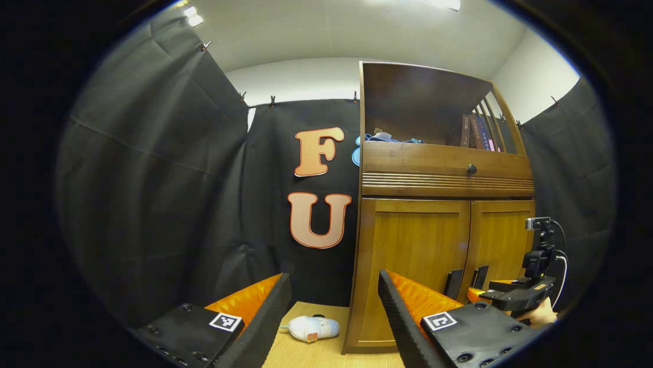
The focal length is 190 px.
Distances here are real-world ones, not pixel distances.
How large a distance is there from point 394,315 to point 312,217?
2.850ft

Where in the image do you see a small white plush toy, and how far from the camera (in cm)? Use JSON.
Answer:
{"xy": [313, 328], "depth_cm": 47.1}

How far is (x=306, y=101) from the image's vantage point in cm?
117.4

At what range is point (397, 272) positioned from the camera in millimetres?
363

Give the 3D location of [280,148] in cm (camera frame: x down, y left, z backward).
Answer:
(-23.6, 27.0, -105.8)

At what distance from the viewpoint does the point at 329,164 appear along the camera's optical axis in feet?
3.206

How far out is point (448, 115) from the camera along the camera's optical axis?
75.1cm

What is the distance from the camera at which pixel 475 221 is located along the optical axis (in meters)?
0.343

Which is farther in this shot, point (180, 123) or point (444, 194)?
point (180, 123)

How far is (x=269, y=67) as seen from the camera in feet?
6.570

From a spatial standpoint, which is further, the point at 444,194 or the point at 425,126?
the point at 425,126

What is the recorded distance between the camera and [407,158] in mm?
412

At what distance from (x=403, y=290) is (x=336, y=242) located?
0.832 metres

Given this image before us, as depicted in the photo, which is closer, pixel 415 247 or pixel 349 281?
pixel 415 247

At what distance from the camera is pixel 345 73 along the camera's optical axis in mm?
1804

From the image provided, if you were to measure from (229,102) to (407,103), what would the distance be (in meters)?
0.952

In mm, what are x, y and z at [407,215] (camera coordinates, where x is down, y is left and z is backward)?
(79, -179, -385)
